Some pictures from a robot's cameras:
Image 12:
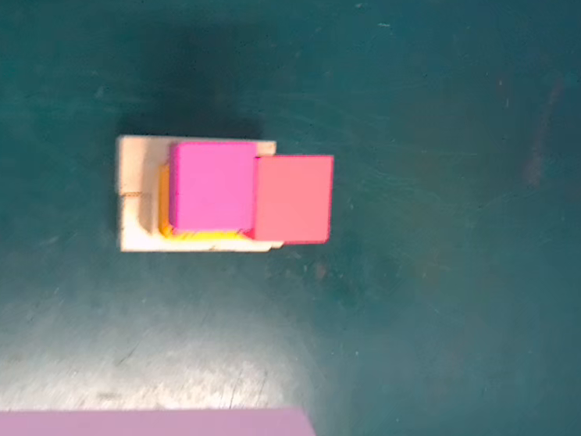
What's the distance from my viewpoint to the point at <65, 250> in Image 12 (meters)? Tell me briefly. That's 0.233m.
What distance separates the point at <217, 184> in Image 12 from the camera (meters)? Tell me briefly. Depth: 0.188m.
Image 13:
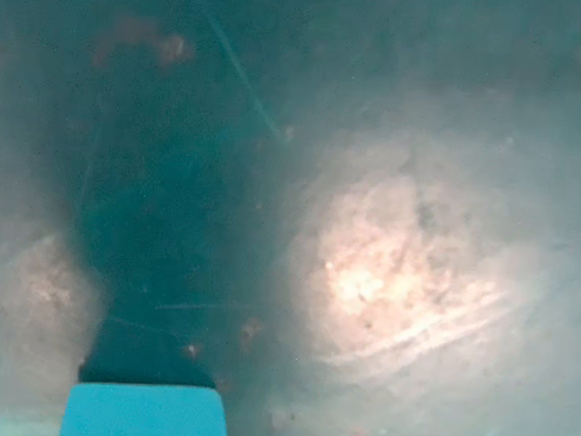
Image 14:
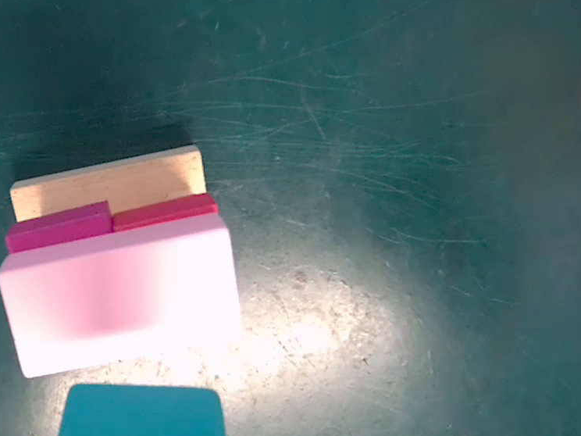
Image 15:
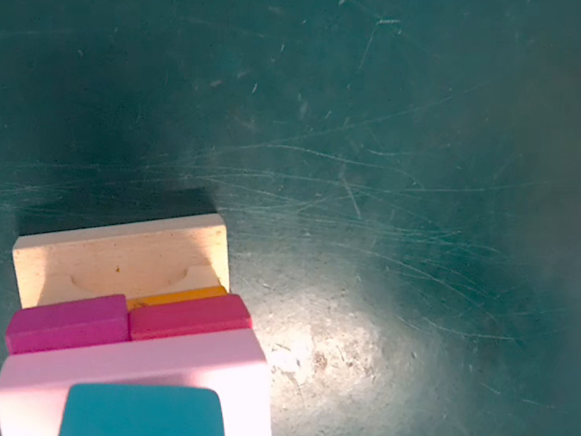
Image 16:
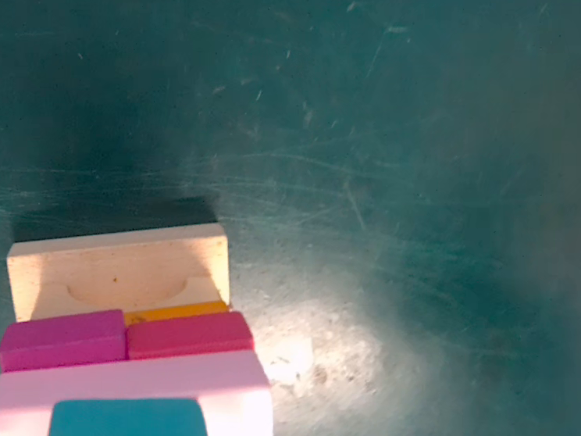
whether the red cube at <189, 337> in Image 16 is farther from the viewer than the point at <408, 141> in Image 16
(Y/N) N
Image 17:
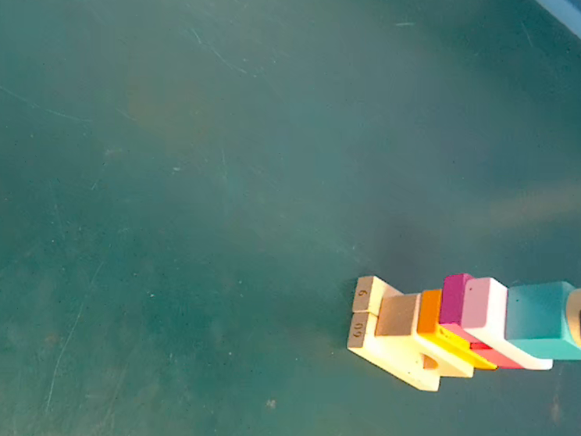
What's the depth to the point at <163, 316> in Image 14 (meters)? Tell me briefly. Roughly 0.133m.
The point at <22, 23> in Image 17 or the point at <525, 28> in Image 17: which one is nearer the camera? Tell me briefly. The closer one is the point at <22, 23> in Image 17.
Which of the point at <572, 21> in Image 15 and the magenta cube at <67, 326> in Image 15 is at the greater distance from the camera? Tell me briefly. The more distant is the point at <572, 21> in Image 15.
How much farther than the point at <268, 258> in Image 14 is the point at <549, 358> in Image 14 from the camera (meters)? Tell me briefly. Estimated 0.057m.
